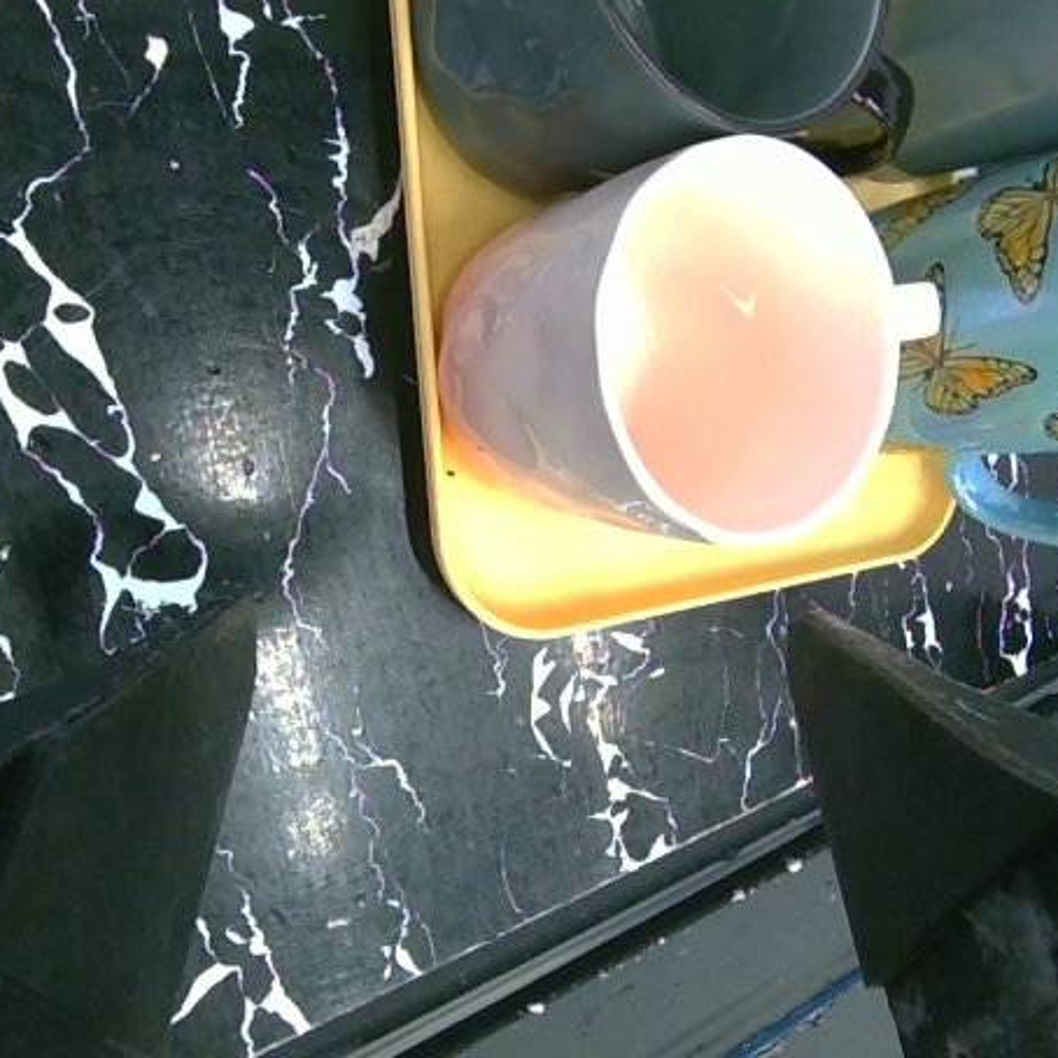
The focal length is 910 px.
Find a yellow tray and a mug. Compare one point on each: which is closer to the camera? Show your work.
Yellow tray: at (537, 569), depth ≈ 27.3 cm
Mug: at (576, 61), depth ≈ 18.8 cm
Depths: 18.8 < 27.3
Closer: mug
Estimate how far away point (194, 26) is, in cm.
21.8
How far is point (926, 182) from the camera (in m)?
0.328
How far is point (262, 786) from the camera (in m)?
0.239
